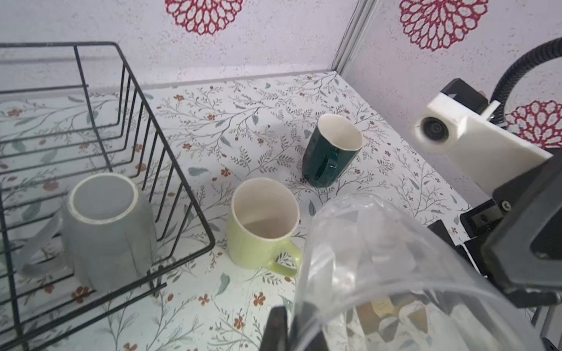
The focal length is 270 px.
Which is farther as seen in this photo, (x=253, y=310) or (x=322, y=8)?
(x=322, y=8)

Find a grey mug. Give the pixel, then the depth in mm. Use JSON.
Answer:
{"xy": [110, 230], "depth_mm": 240}

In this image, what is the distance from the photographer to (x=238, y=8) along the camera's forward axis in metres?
0.569

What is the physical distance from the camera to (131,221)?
0.824 feet

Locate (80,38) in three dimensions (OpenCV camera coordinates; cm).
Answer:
(-33.2, -21.5, 45.9)

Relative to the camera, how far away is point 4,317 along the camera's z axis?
280 mm

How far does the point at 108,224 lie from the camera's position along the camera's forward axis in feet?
0.776

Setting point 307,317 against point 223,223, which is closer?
point 307,317

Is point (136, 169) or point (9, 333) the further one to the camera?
point (136, 169)

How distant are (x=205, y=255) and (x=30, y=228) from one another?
0.202 metres

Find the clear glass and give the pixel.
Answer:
(390, 284)

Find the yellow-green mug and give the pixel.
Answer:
(259, 230)

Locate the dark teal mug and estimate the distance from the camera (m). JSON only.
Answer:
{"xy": [331, 156], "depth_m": 0.426}

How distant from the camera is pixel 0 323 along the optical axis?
277 mm

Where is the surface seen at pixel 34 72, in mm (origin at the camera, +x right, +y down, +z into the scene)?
(-405, -159, 459)

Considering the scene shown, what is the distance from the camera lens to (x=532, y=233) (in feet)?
0.339

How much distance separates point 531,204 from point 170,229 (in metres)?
0.379

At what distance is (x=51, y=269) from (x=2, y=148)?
218mm

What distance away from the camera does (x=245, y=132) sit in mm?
537

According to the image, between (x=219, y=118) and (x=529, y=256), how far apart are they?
1.680 feet

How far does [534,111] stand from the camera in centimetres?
52.2
